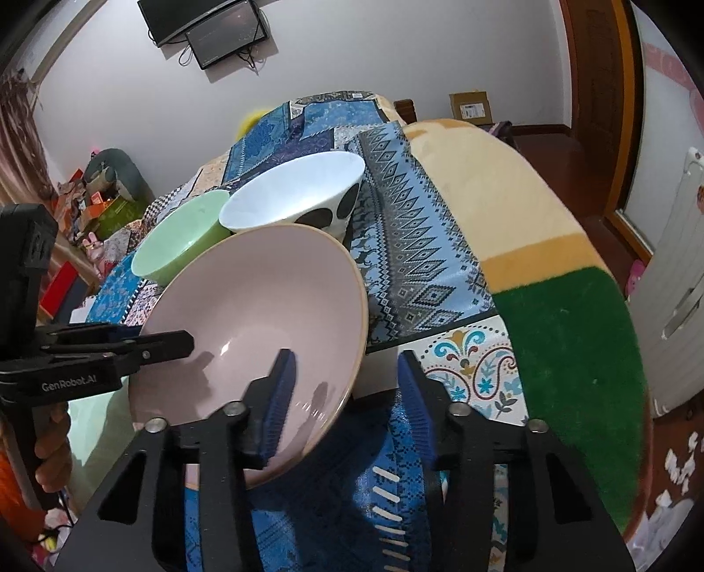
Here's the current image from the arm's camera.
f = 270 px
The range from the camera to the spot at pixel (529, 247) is 14.1 cm.
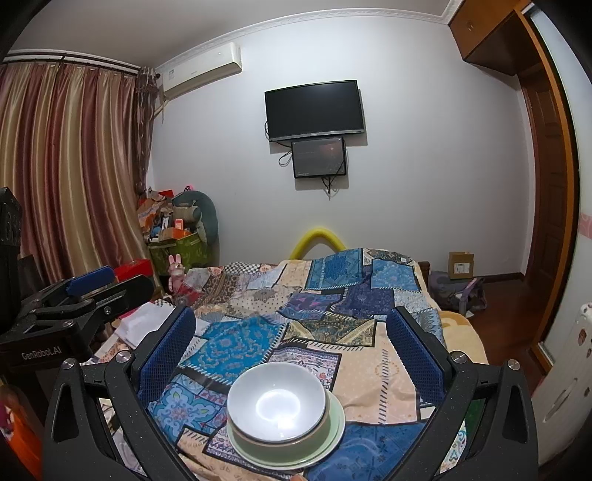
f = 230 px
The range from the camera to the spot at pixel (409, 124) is 139.4 cm.
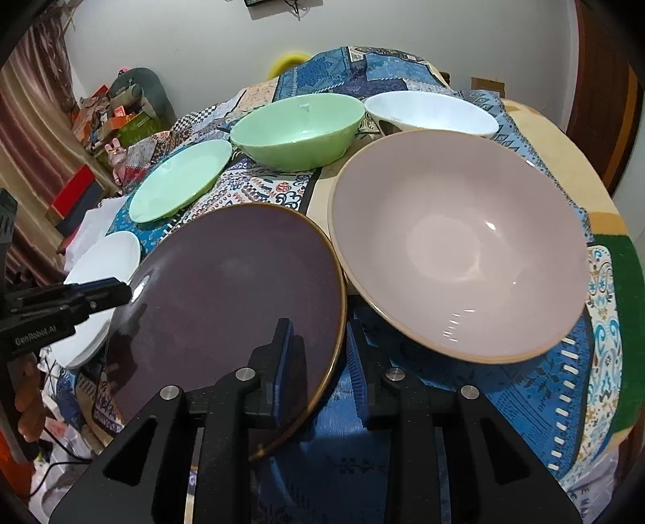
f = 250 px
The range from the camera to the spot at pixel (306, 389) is 10.2 cm.
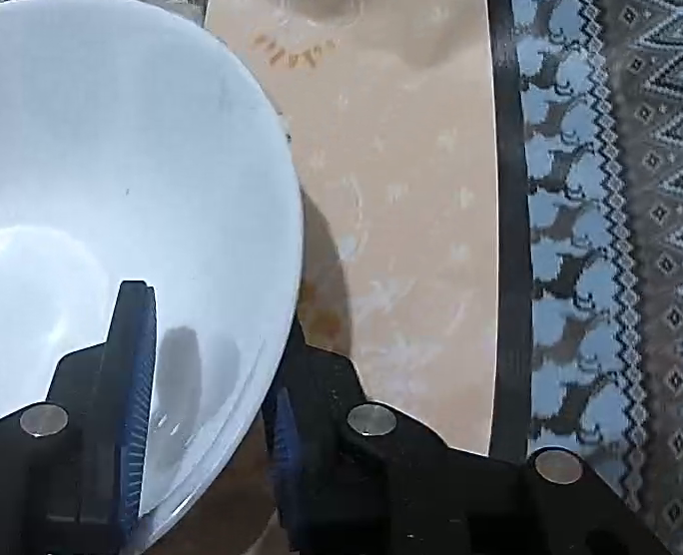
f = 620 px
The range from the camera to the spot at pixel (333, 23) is 17.2 cm.
